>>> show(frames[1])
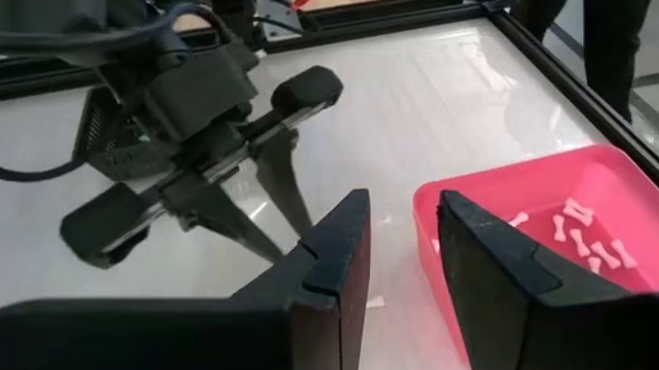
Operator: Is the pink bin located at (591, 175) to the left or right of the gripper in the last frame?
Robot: right
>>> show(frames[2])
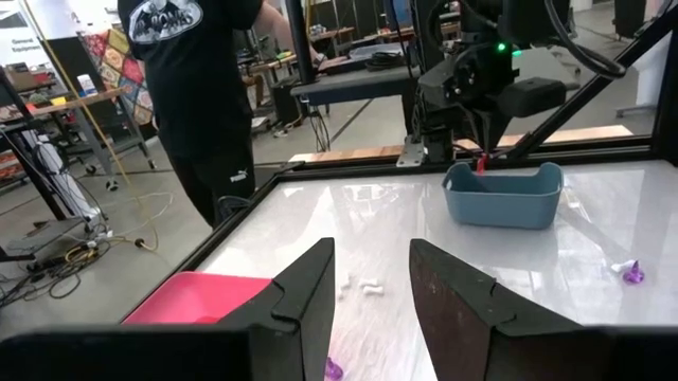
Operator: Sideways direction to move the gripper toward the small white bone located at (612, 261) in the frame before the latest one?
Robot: right
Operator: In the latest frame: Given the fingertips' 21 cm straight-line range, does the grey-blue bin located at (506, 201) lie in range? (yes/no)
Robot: No.
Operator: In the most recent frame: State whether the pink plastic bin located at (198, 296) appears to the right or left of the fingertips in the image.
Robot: left
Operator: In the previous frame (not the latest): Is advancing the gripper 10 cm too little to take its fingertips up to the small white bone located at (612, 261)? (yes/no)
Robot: Yes.
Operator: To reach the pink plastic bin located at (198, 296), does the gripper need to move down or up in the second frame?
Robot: down
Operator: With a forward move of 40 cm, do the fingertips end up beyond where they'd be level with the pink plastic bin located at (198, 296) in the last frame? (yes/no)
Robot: Yes.
